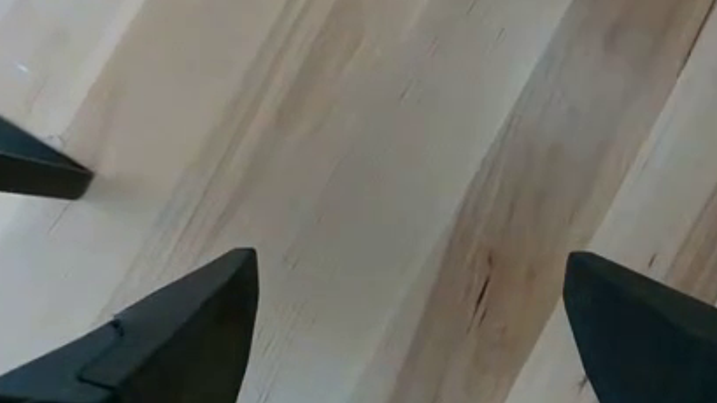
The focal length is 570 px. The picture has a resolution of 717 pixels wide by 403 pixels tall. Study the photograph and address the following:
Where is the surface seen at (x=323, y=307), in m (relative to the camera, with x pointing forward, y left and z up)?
(0.194, 0.012, -0.036)

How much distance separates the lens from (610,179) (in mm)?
188

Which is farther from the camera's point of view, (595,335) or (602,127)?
(602,127)

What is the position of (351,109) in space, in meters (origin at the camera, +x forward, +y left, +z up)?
(0.197, 0.002, 0.032)

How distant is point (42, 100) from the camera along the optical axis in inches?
8.14

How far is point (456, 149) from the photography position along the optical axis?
0.193 meters

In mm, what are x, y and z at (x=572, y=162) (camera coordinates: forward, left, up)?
(190, -72, 13)

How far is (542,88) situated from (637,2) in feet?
0.148

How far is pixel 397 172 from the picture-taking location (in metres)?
0.195

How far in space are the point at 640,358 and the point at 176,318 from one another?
0.218 ft

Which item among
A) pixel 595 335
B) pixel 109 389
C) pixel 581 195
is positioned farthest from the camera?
pixel 581 195

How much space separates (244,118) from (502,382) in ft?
0.411

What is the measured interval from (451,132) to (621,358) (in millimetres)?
117

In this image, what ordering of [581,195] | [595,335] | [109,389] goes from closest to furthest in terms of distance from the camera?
[109,389], [595,335], [581,195]

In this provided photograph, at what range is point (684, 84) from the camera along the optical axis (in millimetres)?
188

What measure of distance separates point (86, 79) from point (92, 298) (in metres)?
0.079

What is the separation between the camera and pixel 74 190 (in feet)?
0.653

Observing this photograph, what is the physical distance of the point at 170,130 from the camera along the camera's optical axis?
0.202m

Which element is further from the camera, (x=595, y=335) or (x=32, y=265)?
(x=32, y=265)

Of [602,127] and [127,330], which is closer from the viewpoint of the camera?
[127,330]

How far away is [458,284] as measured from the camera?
0.190 metres

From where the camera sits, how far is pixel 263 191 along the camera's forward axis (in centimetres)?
19.8

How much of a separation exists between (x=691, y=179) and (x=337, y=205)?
4.70 inches
